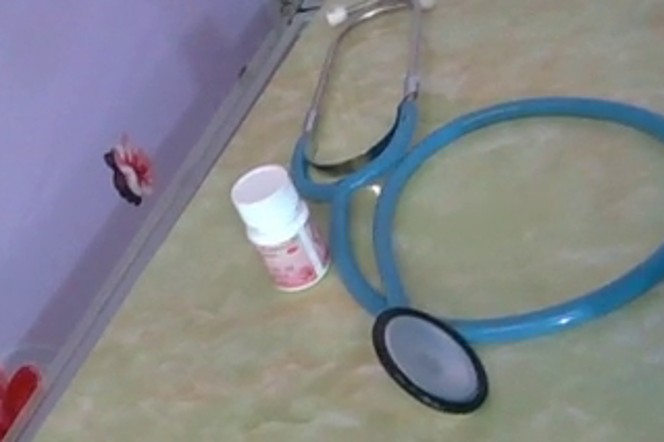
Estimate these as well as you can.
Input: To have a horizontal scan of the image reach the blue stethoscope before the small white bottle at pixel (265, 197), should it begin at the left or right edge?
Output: Right.
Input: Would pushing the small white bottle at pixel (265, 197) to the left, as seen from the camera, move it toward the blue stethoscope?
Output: No.
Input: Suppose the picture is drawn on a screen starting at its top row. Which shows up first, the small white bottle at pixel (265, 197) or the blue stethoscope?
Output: The small white bottle.
